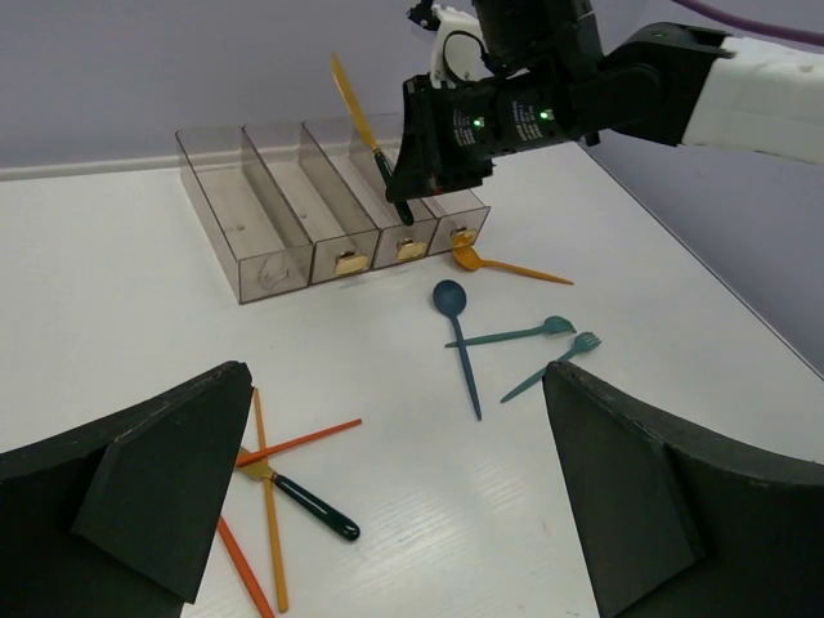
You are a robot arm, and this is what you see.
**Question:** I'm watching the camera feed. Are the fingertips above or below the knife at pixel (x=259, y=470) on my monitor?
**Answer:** Above.

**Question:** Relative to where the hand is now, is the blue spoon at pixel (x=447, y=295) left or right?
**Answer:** right

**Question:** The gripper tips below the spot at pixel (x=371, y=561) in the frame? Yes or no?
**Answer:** No.

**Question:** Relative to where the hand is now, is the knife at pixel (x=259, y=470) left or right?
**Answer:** left

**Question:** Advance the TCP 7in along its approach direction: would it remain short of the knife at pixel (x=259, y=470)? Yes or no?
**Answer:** No.

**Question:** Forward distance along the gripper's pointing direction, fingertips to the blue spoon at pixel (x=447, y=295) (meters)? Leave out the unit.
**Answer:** 0.31

